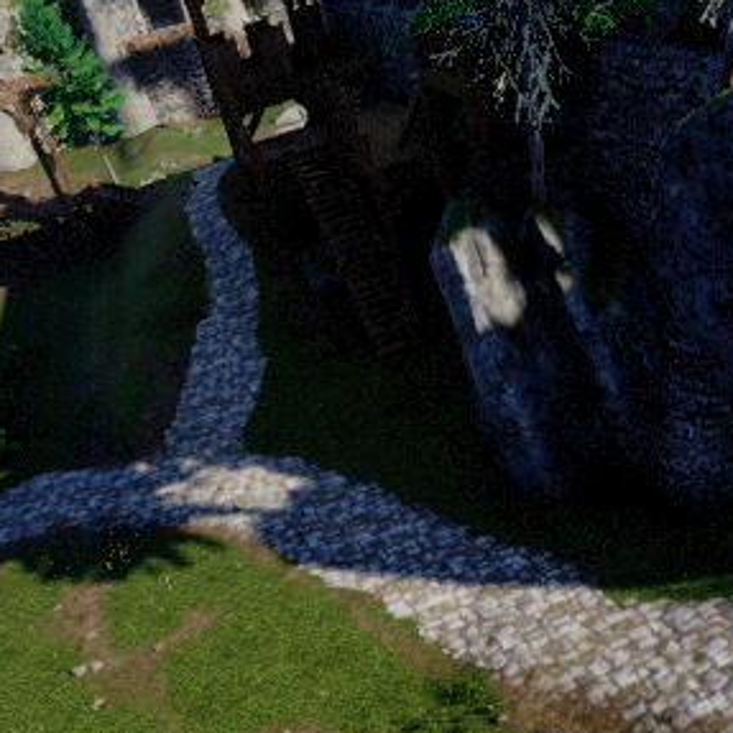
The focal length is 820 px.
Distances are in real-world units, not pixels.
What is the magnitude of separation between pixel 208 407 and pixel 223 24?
46.7m

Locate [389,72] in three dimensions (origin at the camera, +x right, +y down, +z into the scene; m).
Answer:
(0.98, -10.66, 34.43)

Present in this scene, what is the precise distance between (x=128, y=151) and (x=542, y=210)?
50967mm

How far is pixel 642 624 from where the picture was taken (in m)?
14.1

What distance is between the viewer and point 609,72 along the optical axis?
62.4 feet

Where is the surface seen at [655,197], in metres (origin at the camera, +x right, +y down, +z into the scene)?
(5.98, -3.26, 17.77)

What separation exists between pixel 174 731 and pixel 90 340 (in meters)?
21.7

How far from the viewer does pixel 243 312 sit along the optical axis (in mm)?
30412

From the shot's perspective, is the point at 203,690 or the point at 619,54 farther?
the point at 619,54

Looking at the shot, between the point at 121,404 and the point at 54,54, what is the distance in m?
28.1

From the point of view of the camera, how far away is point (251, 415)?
84.5 ft

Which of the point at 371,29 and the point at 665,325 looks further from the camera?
the point at 371,29

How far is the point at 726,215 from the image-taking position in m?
12.4

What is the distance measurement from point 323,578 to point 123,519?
23.5 feet

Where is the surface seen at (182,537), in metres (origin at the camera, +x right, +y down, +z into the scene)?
(-4.81, 4.59, 21.20)

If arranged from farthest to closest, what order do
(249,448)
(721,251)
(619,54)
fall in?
(249,448) > (619,54) > (721,251)

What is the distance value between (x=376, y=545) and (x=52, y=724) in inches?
318

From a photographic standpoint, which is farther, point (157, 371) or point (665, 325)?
point (157, 371)

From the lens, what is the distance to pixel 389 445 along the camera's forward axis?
22.7 metres

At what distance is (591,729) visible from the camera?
41.2 feet

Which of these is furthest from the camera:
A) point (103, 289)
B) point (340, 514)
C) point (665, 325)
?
point (103, 289)

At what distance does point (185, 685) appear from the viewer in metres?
16.4

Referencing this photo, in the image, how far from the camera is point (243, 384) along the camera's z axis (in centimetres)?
2717
